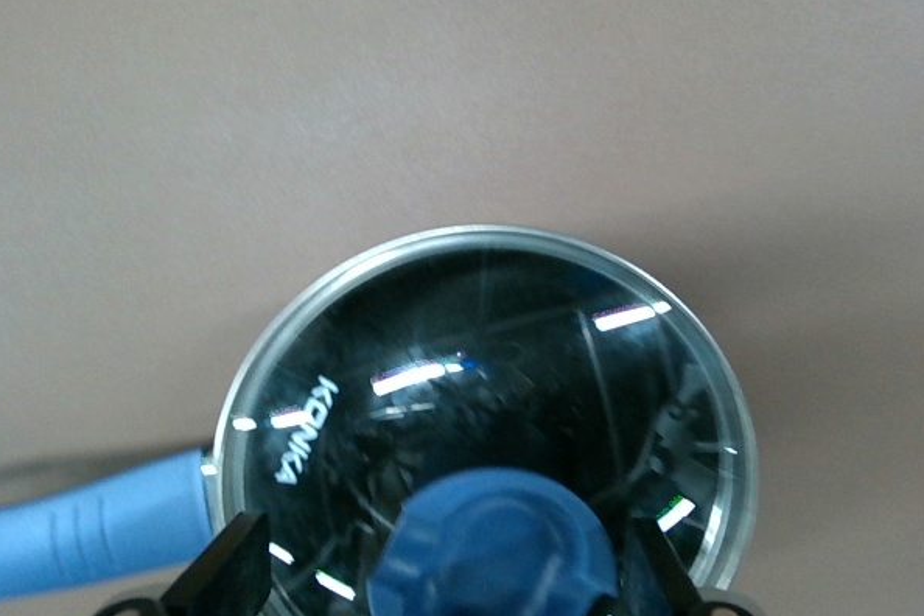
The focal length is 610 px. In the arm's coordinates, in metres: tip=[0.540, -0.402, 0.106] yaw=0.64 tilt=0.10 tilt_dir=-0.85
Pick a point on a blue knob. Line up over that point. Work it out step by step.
Blue knob: pixel (490, 574)
Spot straight below the gripper: (449, 527)
Gap right in the picture ≈ 0.011 m
Gap up in the picture ≈ -0.002 m
Picture right, in the arm's axes = (cos(yaw), sin(yaw)) = (cos(0.64), sin(0.64)) = (0.802, 0.597)
Picture up, in the arm's axes = (-sin(yaw), cos(yaw)) = (-0.597, 0.802)
Move = gap right × picture right + gap up × picture up = 0.011 × (0.802, 0.597) + (-0.002) × (-0.597, 0.802) = (0.010, 0.005) m
Goal = tip + move = (0.540, -0.402) + (0.010, 0.005) = (0.550, -0.397) m
Length of the move = √(0.010² + 0.005²) = 0.011 m
Lined up already (within 0.02 m)? 0.011 < 0.02, so yes
